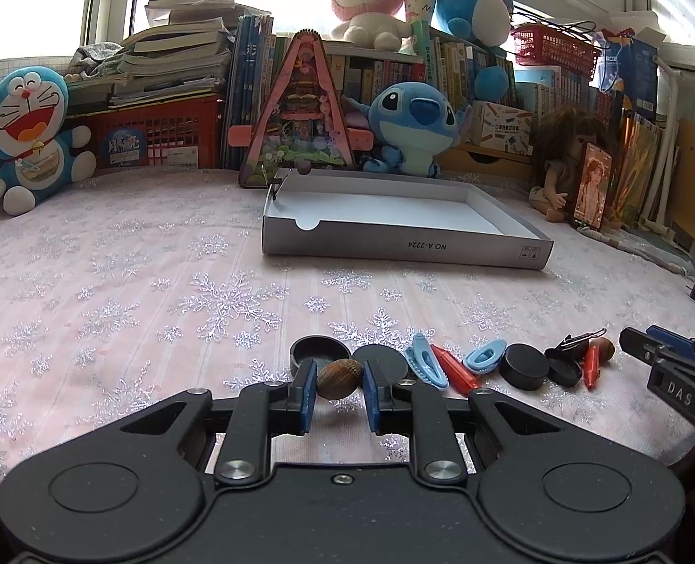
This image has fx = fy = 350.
How far is the cardboard tray at <402, 247> from me, looking through this camera?
=> 12.3 inches
Give me the direct distance from the brown nut at <339, 385> to the cardboard tray at <402, 247>.
=> 7.4 inches
Find the distance between the brown nut at <339, 385> and the camera.
=> 5.8 inches
Of the spot at pixel <312, 71> and the spot at pixel <102, 350>, is the latter farther from the camera? Yes or no?
=> No
Of the spot at pixel <81, 353> and the spot at pixel <530, 320>, which sits deeper in the scene?
=> The spot at pixel <530, 320>
